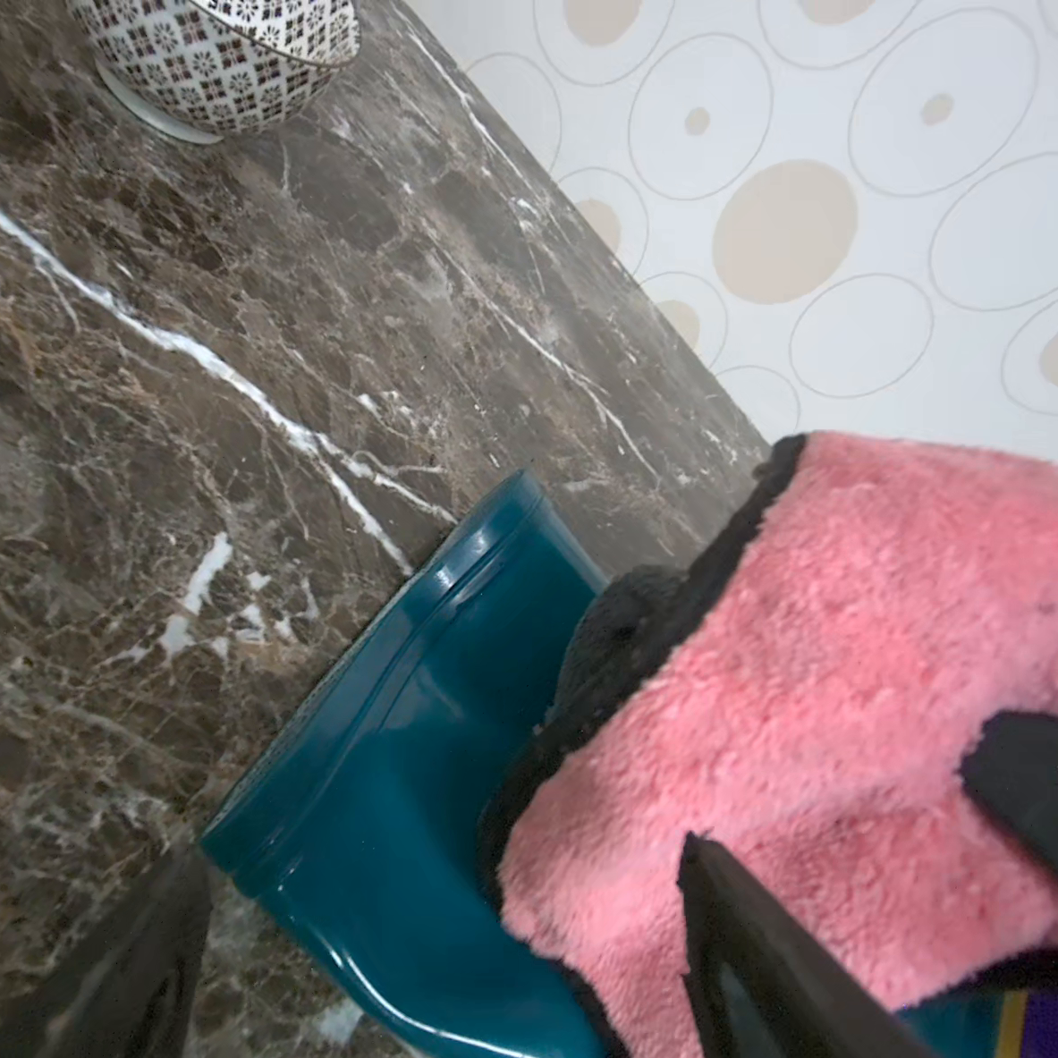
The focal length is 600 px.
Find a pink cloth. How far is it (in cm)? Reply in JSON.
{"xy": [950, 583], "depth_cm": 11.0}
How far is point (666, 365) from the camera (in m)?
0.48
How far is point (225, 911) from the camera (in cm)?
14.4
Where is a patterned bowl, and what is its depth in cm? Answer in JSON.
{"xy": [210, 69], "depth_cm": 19.9}
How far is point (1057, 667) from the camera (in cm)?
10.7
